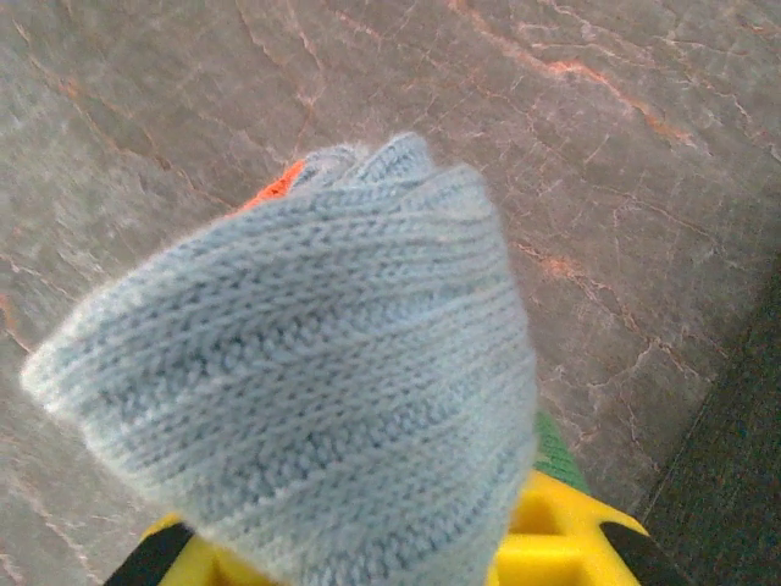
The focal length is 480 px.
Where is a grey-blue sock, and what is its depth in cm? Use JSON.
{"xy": [308, 377], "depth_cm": 5.3}
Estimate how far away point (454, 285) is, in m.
0.07
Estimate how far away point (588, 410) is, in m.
0.23
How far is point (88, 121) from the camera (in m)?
0.25
